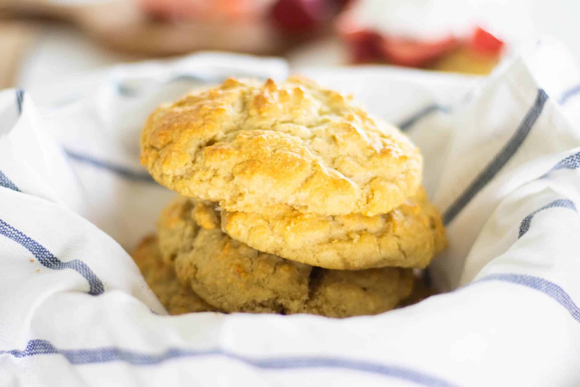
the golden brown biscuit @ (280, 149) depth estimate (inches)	8
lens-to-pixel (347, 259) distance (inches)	8
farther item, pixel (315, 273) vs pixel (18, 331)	pixel (315, 273)
